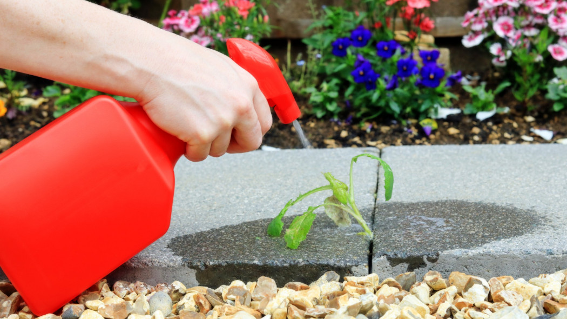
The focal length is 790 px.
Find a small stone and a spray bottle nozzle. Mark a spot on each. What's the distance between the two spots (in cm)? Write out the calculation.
Small stone: at (524, 288), depth ≈ 61.0 cm
Spray bottle nozzle: at (264, 77), depth ≈ 63.4 cm
Offset in the image plane ≈ 26.0 cm
Depth offset = 63.4 - 61.0 = 2.4 cm
Distance = √(offset in the image plane² + depth offset²) = √(26.0² + 2.4²) = 26.1 cm
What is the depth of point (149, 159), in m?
0.600
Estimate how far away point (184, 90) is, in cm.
58.6
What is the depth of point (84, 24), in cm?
56.7
